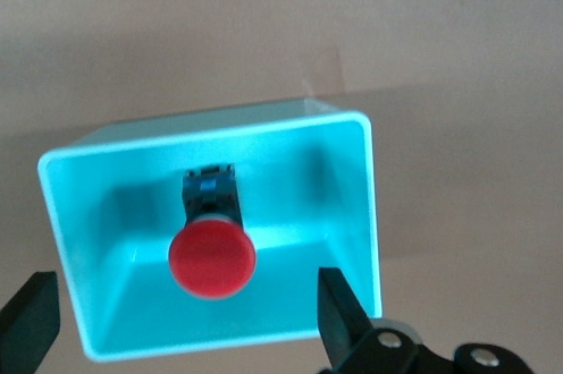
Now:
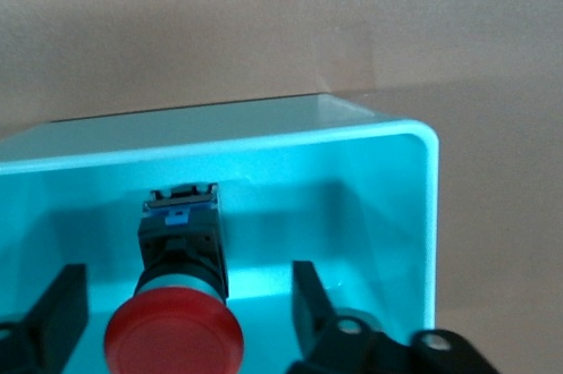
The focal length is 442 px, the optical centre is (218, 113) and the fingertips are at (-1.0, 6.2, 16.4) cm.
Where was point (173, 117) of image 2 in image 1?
[202, 116]
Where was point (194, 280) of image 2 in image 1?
[223, 216]
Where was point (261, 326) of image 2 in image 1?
[268, 267]
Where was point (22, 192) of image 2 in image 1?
[99, 171]
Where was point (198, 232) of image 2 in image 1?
[223, 193]
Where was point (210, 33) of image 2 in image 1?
[225, 54]
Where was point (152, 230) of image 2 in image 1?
[191, 193]
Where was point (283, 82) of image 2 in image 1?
[279, 89]
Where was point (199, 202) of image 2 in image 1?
[222, 175]
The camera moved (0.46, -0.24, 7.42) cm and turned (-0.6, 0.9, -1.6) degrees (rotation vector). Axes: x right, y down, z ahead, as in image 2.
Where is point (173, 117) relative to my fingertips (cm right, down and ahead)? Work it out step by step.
In image 1: (202, 116)
Lens distortion: small
With the camera's turn undone = (202, 116) rotated by (0.6, -0.9, 1.6) degrees = (195, 111)
Disparity in x = 195 - 173 = 22 px
Pixels from centre = 195 - 218 = -23 px
Depth = (focal length · move right - pixels from centre · move ahead) / disparity = (442 · 0.46 - (-23) · 7.42) / 22 = (203.32 - (-170.66)) / 22 = 373.98 / 22 = 17.0 cm
Right of the camera = (x - centre x) · depth / focal length = (173 - 218) · 17.0 / 442 = -1.7 cm
Down from the camera = (y - centre y) · depth / focal length = (117 - 113) · 17.0 / 442 = 0.2 cm
Offset = (right, down, depth) - fingertips = (-1.7, 0.2, 17.0) - (-1.0, 6.2, 16.4) = (-0.7, -6.0, 0.6) cm
Is that point where the fingertips would close? no
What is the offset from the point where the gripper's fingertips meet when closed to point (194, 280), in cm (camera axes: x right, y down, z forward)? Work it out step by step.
In image 1: (223, 216)
Lens distortion: small
With the camera's turn undone = (223, 216) rotated by (0.6, -0.9, 1.6) degrees = (213, 211)
Disparity in y = 211 - 280 = -69 px
Pixels from centre = 211 - 113 = 98 px
Depth = (focal length · move down - pixels from centre · move ahead) / disparity = (442 · (-0.24) - 98 · 7.42) / (-69) = (-106.08 - 727.16) / (-69) = -833.24 / (-69) = 12.1 cm
Right of the camera = (x - centre x) · depth / focal length = (194 - 218) · 12.1 / 442 = -0.7 cm
Down from the camera = (y - centre y) · depth / focal length = (280 - 113) · 12.1 / 442 = 4.6 cm
Offset = (right, down, depth) - fingertips = (-0.7, 4.6, 12.1) - (-1.0, 6.2, 16.4) = (0.3, -1.6, -4.3) cm
Is that point where the fingertips would close? no
